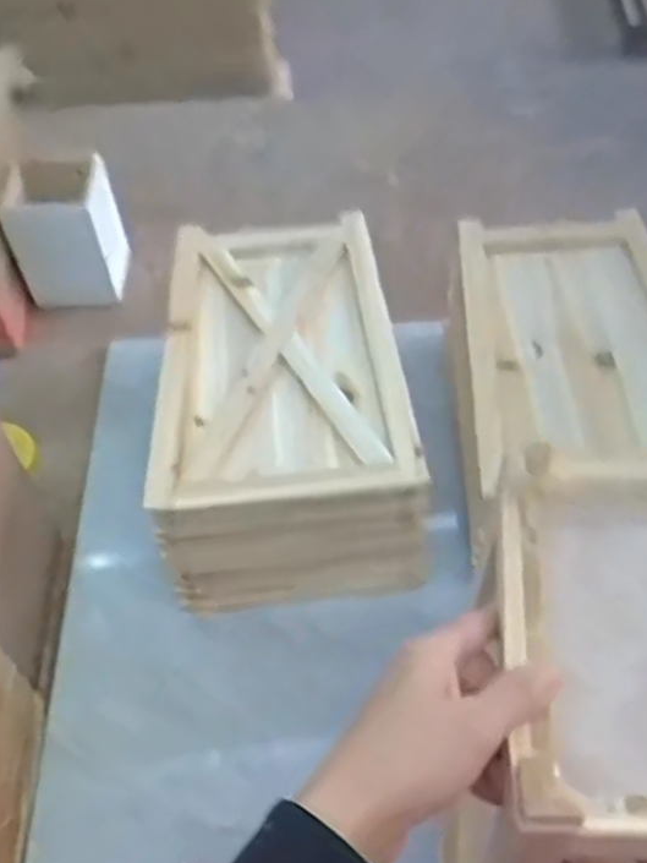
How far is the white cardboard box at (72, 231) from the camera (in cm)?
114.3
